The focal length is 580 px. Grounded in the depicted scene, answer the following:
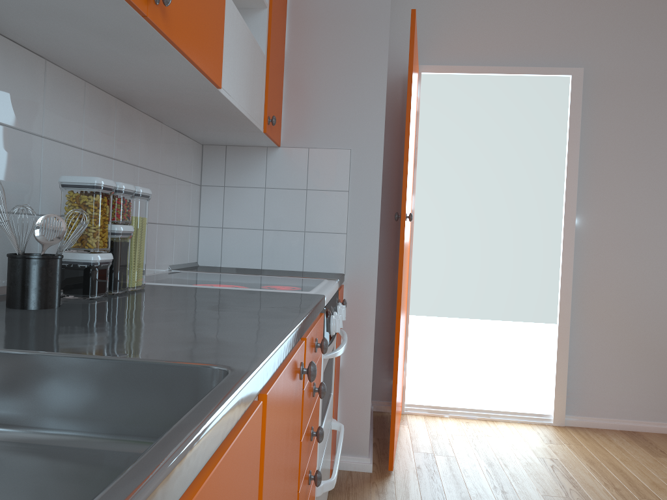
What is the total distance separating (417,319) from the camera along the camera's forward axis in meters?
15.7

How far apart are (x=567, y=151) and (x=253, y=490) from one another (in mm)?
3148

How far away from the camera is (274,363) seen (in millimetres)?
783

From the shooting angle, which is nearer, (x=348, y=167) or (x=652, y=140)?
(x=348, y=167)

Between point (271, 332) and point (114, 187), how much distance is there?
0.59 metres

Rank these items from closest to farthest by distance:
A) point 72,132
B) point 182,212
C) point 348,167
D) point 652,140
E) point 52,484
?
1. point 52,484
2. point 72,132
3. point 182,212
4. point 348,167
5. point 652,140

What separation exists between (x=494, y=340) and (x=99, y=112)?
1236 cm

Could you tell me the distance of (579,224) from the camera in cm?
333

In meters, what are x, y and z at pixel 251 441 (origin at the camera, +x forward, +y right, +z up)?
(0.65, -0.07, -0.22)

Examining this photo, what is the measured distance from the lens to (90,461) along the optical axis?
2.15ft

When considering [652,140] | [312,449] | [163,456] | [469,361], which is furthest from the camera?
[469,361]

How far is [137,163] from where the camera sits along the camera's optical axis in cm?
192

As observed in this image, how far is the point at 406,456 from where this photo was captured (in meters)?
2.74

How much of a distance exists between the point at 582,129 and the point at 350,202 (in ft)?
5.43

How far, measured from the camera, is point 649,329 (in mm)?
3294

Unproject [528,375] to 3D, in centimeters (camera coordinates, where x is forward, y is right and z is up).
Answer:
(949, 349, -217)

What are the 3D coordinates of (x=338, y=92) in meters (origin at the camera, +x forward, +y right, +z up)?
(2.55, 0.10, 0.67)

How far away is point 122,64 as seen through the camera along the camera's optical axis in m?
1.39

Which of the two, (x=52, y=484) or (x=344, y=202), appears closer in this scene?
(x=52, y=484)

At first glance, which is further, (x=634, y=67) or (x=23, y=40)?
(x=634, y=67)

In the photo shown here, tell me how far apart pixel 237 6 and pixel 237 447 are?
6.47 ft

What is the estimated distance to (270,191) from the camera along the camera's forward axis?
2.58m

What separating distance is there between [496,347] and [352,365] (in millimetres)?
10183
